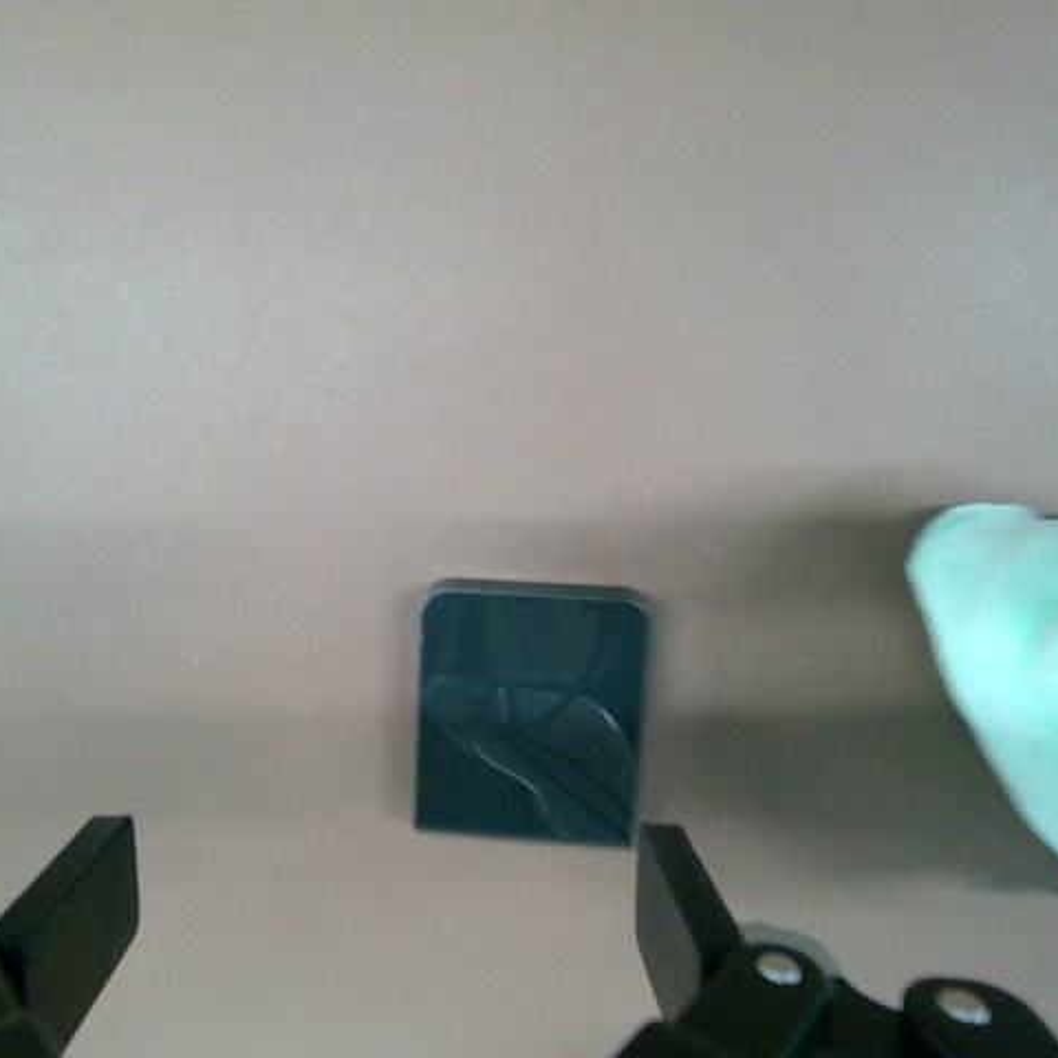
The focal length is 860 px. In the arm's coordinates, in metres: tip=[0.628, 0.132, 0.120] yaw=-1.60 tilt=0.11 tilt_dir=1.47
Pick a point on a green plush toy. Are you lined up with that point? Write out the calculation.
Green plush toy: pixel (1041, 682)
Where the gripper would land: (453, 679)
Gap right in the image ≈ 0.138 m
Gap up in the image ≈ 0.023 m
Image right, in the arm's axes = (cos(yaw), sin(yaw)) = (cos(-1.60), sin(-1.60)) = (-0.029, -1.000)
Image up, in the arm's axes = (-sin(yaw), cos(yaw)) = (1.000, -0.029)
Move = gap right * image right + gap up * image up = 0.138 * (-0.029, -1.000) + 0.023 * (1.000, -0.029) = (0.019, -0.139) m
New position = tip + move = (0.628, 0.132) + (0.019, -0.139) = (0.647, -0.007) m
Distance to move = sqrt(0.019^2 + (-0.139)^2) = 0.140 m
Lined up (within 0.02 m)? 0.140 >= 0.02, so no
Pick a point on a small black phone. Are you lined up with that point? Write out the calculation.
Small black phone: pixel (530, 708)
Where the gripper would land: (453, 679)
Gap right in the image ≈ 0.024 m
Gap up in the image ≈ -0.009 m
Image right, in the arm's axes = (cos(yaw), sin(yaw)) = (cos(-1.60), sin(-1.60)) = (-0.029, -1.000)
Image up, in the arm's axes = (-sin(yaw), cos(yaw)) = (1.000, -0.029)
Move = gap right * image right + gap up * image up = 0.024 * (-0.029, -1.000) + (-0.009) * (1.000, -0.029) = (-0.010, -0.024) m
New position = tip + move = (0.628, 0.132) + (-0.010, -0.024) = (0.618, 0.108) m
Distance to move = sqrt((-0.010)^2 + (-0.024)^2) = 0.026 m
Lined up (within 0.02 m)? 0.026 >= 0.02, so no
